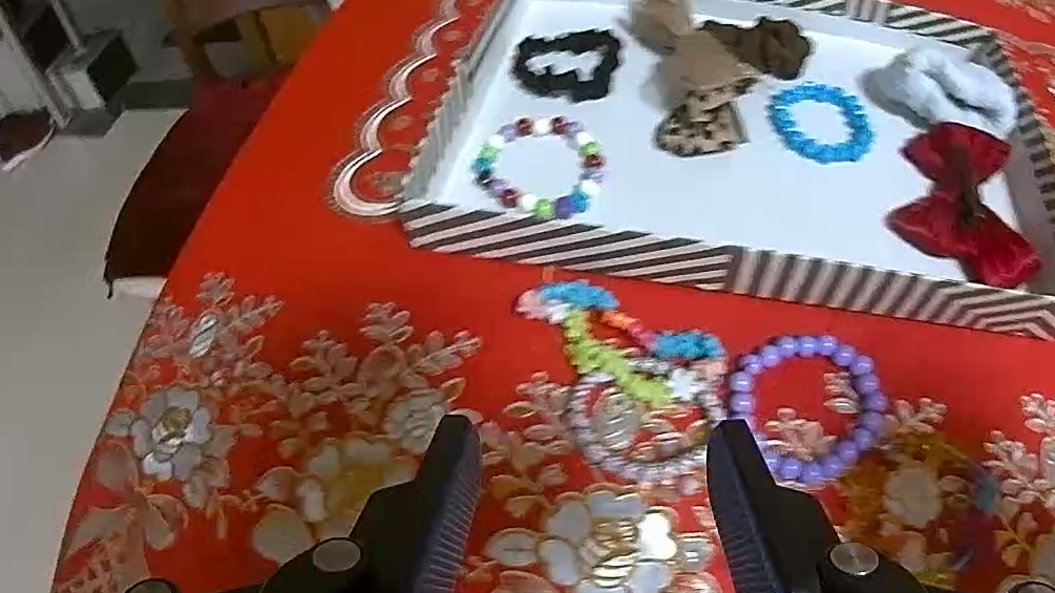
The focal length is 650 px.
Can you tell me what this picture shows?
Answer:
An open gripper reaches over a red floral tablecloth with beaded bracelets on it, next to a striped-edged tray holding hair accessories and more bracelets.
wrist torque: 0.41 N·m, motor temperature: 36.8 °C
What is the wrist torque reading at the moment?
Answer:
0.41 N·m
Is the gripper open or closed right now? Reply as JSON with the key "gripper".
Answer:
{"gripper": "open"}
How wide is the black scrunchie at (564, 67) from the gripper's point of view? Roughly is fine.
Answer:
around 7 centimetres
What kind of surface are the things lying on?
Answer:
They are on a table covered with a bright red cloth that has a floral pattern.
